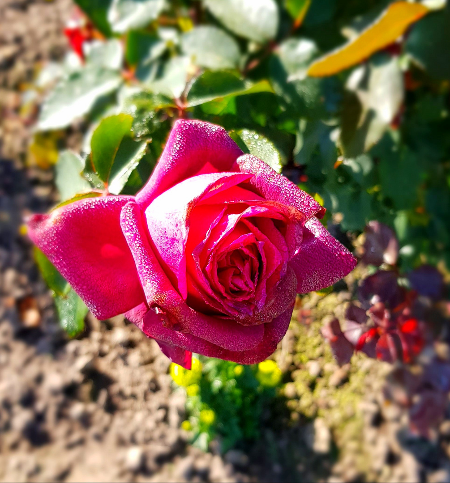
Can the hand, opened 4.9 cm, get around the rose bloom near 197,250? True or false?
False.
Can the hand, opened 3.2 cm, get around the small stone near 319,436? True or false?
True.
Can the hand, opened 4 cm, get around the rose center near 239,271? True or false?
True.
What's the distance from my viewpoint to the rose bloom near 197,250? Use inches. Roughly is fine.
Its depth is about 8 in.
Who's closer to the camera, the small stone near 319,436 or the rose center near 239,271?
The rose center, by the look of it.
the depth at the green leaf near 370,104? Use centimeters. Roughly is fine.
It's 33 cm away.
